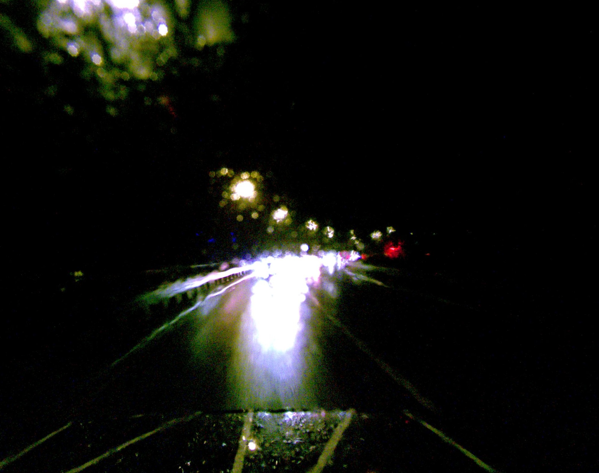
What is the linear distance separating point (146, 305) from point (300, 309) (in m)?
4.63

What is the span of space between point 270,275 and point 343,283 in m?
5.50

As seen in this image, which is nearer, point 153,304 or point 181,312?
point 153,304

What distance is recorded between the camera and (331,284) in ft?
54.3

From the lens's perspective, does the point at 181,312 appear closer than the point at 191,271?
Yes

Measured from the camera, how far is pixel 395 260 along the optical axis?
84.1 feet

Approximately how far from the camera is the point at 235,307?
31.7 feet

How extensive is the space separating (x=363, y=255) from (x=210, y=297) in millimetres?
68220

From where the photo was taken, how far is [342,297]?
11509 mm

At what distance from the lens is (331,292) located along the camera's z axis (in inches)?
531

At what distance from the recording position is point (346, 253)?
63.2 m

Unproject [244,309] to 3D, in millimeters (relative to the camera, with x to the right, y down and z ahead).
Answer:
(-1678, 2263, 9132)

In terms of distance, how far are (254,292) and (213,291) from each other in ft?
6.33

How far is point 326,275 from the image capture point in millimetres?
24286

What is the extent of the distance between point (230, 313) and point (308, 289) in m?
6.71

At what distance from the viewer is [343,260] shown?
63.6 metres

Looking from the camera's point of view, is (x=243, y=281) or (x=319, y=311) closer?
(x=319, y=311)

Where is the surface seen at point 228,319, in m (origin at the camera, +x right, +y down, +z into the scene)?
(-1.88, 2.21, 7.74)

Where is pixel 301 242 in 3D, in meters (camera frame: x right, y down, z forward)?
(0.52, 1.60, 80.30)

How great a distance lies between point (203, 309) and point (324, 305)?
3953 mm

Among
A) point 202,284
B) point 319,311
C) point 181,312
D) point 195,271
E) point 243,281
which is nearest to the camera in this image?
point 181,312

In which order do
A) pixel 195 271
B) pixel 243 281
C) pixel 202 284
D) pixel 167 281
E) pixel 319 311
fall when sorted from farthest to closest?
pixel 195 271, pixel 243 281, pixel 167 281, pixel 202 284, pixel 319 311

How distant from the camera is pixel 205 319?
7529 millimetres
